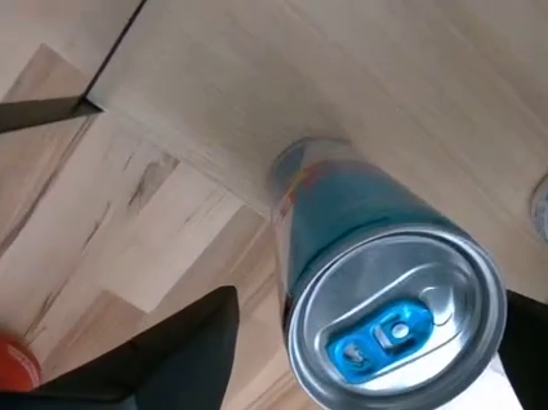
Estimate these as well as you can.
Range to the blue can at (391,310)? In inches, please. Roughly 3.7 inches.
